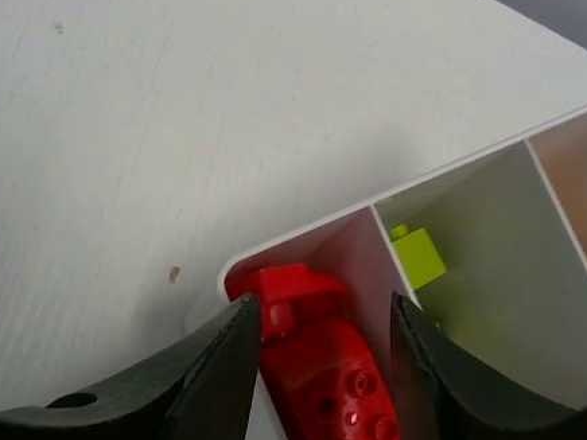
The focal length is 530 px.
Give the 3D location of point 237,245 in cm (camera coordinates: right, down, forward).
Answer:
(-2.4, 1.2, 24.0)

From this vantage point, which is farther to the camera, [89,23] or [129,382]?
[89,23]

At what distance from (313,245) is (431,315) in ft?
0.265

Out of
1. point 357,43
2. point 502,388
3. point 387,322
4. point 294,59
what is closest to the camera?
point 502,388

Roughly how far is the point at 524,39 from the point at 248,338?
33.3 centimetres

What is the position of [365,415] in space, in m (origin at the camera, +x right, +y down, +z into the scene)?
(0.023, 0.062, 0.164)

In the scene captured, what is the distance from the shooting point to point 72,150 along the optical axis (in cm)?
22.9

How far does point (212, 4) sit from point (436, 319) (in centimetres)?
19.3

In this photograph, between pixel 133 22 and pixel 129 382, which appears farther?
pixel 133 22

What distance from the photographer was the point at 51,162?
0.737ft

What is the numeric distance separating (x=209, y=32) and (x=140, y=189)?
0.304ft

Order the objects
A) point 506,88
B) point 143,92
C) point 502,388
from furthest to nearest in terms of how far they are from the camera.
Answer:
point 506,88
point 143,92
point 502,388

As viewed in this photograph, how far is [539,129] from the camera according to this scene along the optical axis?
165 mm

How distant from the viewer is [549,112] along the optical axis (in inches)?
13.85

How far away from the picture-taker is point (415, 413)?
90 mm

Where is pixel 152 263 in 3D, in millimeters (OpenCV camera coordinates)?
(-58, 18, 224)

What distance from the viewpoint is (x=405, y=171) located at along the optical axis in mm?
288

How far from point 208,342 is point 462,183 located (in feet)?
0.399

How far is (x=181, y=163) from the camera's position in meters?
0.244

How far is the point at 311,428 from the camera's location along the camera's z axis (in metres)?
0.158

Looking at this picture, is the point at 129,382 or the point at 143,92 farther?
the point at 143,92

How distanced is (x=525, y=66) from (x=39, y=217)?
0.315m

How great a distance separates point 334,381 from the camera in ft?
0.539
